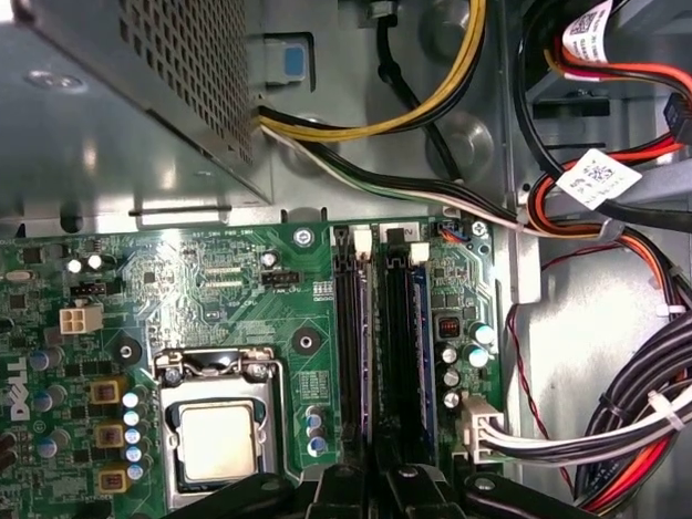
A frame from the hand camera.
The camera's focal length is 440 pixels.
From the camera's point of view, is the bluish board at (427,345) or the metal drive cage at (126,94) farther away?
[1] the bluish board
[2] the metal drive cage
1
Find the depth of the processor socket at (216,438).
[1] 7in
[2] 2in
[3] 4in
1
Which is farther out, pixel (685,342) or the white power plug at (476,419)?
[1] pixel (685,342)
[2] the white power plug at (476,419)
2
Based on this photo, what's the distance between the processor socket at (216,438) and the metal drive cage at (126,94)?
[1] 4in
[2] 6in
2
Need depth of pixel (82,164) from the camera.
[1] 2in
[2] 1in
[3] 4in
3
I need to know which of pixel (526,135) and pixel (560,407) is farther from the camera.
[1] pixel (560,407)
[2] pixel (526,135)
1
